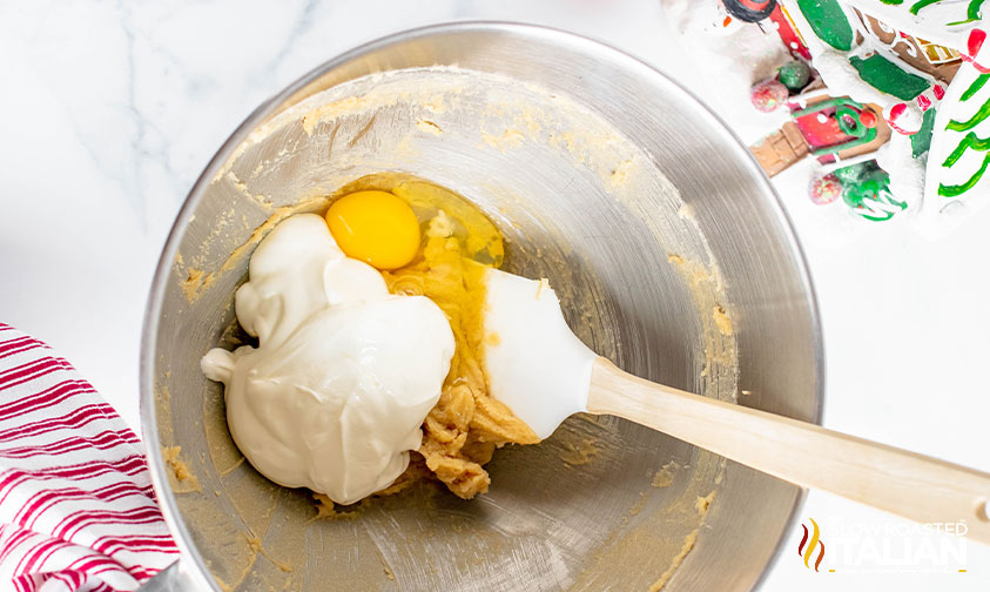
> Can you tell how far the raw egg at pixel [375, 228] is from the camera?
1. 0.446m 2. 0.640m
1
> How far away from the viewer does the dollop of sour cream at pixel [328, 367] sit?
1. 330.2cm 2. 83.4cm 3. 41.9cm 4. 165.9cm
3
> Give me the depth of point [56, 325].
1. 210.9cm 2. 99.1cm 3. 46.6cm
3
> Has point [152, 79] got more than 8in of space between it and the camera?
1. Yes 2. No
1
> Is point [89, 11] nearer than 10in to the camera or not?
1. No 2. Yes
1
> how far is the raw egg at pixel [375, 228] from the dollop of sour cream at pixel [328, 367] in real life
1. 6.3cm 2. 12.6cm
1
